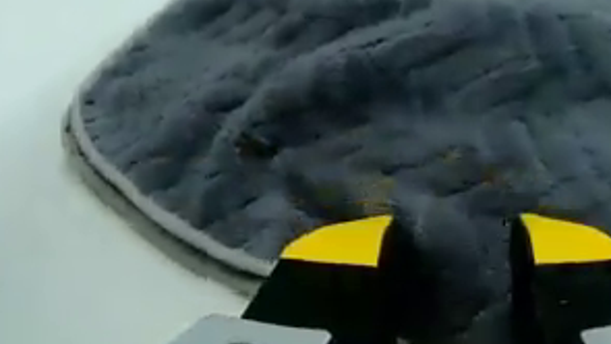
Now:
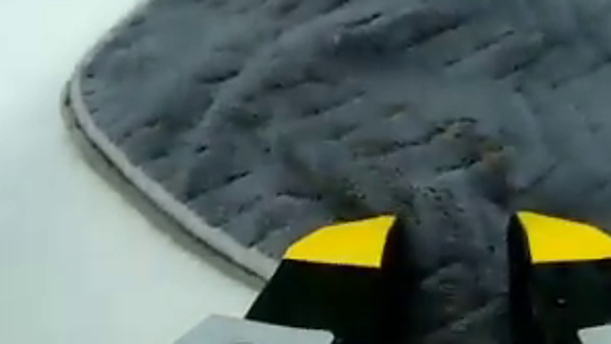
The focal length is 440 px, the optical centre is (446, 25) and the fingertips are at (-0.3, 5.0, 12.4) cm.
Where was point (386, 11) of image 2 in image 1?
[389, 36]
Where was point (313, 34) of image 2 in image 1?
[317, 59]
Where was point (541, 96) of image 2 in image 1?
[539, 122]
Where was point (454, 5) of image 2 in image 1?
[456, 28]
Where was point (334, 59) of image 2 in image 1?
[338, 83]
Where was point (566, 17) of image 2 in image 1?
[565, 43]
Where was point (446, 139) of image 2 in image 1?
[447, 163]
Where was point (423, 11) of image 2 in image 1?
[425, 35]
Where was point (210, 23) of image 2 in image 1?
[211, 52]
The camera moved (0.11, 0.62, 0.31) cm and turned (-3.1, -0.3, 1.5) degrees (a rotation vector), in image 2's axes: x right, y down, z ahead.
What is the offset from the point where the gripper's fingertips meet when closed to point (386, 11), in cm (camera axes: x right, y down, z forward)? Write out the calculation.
Match in image 1: (389, 36)
Lens distortion: small
With the camera's turn undone = (389, 36) rotated by (3.1, 0.3, -1.5) degrees = (391, 14)
Parallax in x = 391 - 386 = 5 px, too small to triangulate
Estimated depth ≈ 18.5 cm
Right of the camera = (x - centre x) * depth / focal length = (386 - 446) * 18.5 / 440 = -2.5 cm
Down from the camera = (y - centre y) * depth / focal length = (11 - 25) * 18.5 / 440 = -0.6 cm
Offset = (right, down, depth) - fingertips = (-2.5, -0.6, 18.5) - (-0.3, 5.0, 12.4) = (-2.2, -5.6, 6.1) cm
Between the fingers? no
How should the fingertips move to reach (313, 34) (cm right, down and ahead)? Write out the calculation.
Match in image 1: (317, 59)
Lens distortion: too large to triangulate
Estimated depth ≈ 17.8 cm
Right of the camera ≈ -5.6 cm
Down from the camera ≈ 0.4 cm
Offset = (right, down, depth) - fingertips = (-5.6, 0.4, 17.8) - (-0.3, 5.0, 12.4) = (-5.3, -4.6, 5.4) cm
Between the fingers? no
